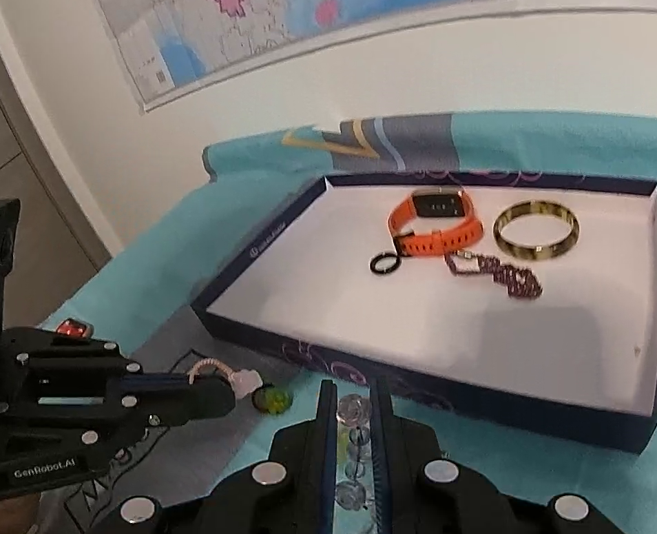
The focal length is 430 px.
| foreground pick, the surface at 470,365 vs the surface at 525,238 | the surface at 470,365 |
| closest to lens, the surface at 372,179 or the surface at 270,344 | the surface at 270,344 |
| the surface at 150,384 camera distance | 18 cm |
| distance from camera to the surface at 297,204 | 38 cm |
